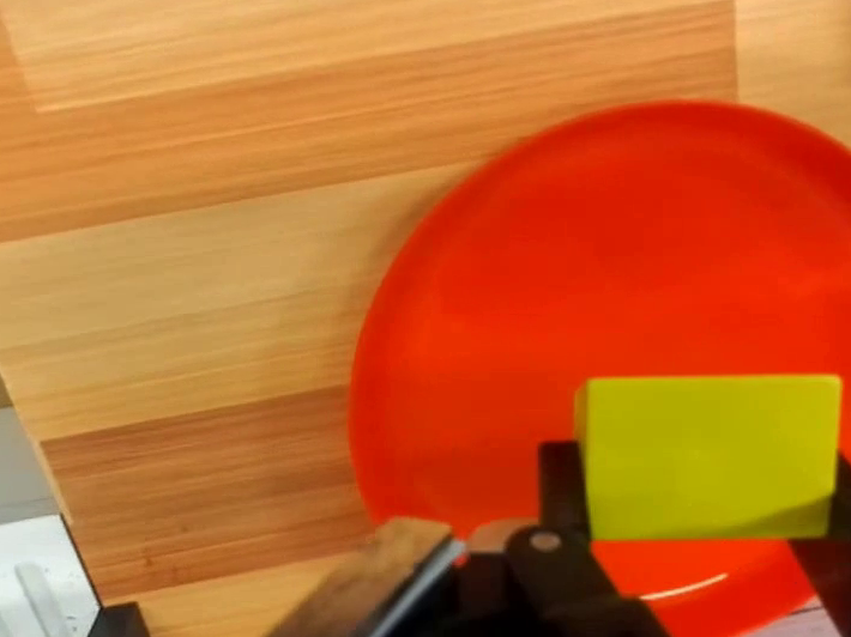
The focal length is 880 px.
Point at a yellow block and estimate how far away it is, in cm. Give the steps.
Location: (710, 449)
Endpoints: (584, 459), (836, 456)
Size in pixels = √((836 − 584)² + (459 − 456)²) = 252 px
Actual size ≈ 4.2 cm
Distance from the camera = focal length × actual size ÷ size in pixels = 880 × 4.2 ÷ 252 = 14.7 cm
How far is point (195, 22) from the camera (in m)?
0.231
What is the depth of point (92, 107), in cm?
23.7
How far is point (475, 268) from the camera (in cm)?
26.2
